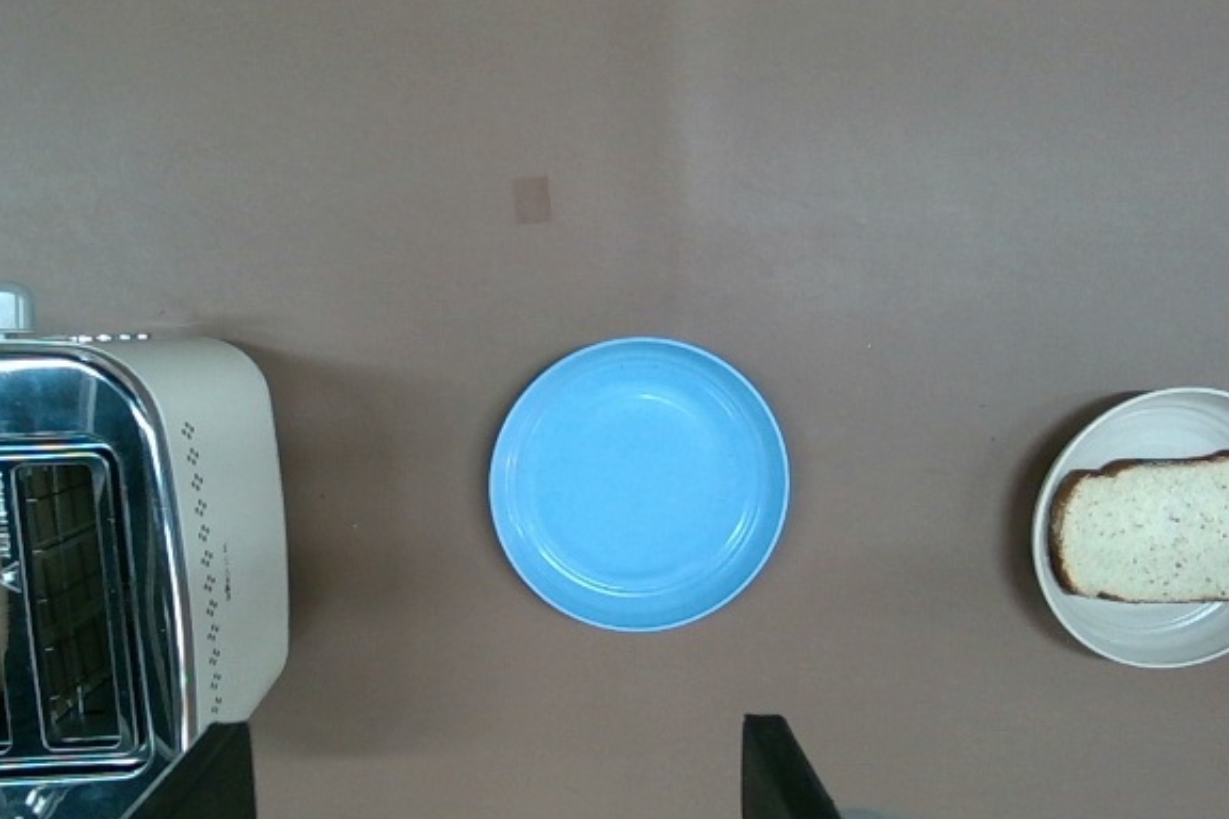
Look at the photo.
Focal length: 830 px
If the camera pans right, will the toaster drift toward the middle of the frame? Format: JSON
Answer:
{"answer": "no"}
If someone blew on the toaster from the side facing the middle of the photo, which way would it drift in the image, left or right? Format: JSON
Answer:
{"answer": "left"}
